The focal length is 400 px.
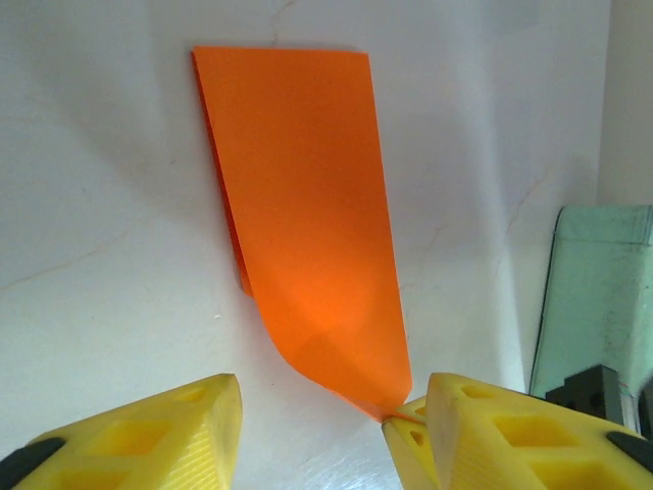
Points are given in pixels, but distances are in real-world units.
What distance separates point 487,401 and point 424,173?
20.5 centimetres

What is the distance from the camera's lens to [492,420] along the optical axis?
0.069 meters

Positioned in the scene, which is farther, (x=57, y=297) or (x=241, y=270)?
(x=241, y=270)

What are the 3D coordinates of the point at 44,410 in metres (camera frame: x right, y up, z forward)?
(-0.090, -0.053, 0.126)

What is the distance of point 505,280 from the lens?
0.361 metres

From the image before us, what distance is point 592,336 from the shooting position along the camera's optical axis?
15.45 inches

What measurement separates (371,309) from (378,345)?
2.4cm

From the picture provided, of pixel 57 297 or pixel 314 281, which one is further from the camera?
pixel 314 281

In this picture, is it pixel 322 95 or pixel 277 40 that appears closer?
pixel 277 40

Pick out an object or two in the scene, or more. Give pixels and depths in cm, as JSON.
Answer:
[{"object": "tall rectangle", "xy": [306, 204], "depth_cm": 19.4}]

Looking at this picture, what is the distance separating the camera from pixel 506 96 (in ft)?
1.109

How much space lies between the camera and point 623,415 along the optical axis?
169 mm

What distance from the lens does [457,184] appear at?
291 millimetres

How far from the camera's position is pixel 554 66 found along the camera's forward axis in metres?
0.409

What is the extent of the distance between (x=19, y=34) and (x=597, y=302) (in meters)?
0.471

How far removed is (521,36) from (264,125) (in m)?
0.295

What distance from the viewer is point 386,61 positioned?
0.228m

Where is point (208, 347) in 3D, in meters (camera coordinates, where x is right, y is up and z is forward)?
(-0.049, -0.042, 0.165)
